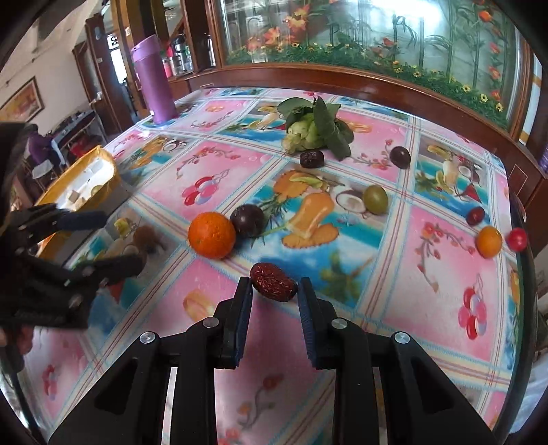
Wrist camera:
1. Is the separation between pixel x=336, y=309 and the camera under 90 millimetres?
no
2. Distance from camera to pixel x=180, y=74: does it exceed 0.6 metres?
yes
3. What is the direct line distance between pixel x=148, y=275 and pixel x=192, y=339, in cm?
That's roughly 11.7 centimetres.
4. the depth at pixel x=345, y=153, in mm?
227 millimetres, roughly.
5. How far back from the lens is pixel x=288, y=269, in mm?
Close to 150 millimetres.
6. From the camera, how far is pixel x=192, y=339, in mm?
Depth: 66 millimetres.
